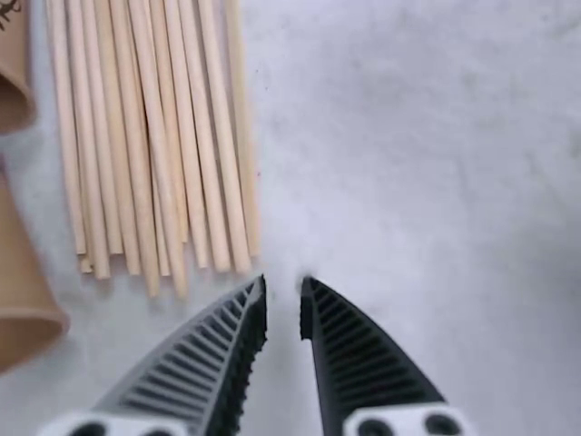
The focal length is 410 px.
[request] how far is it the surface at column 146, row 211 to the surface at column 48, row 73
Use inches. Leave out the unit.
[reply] 2.8
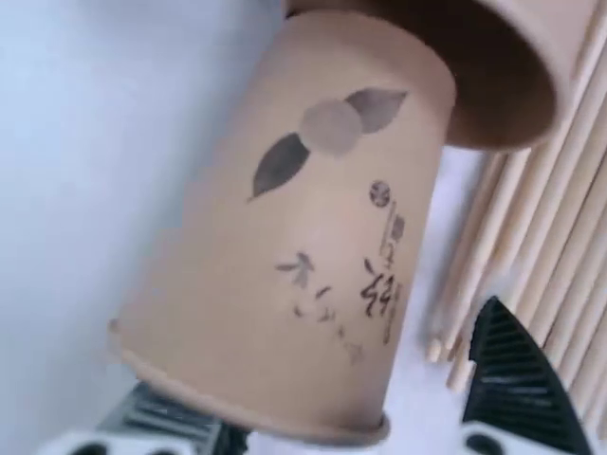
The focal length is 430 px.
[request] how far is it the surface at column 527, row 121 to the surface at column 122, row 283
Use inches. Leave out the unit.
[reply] 5.0
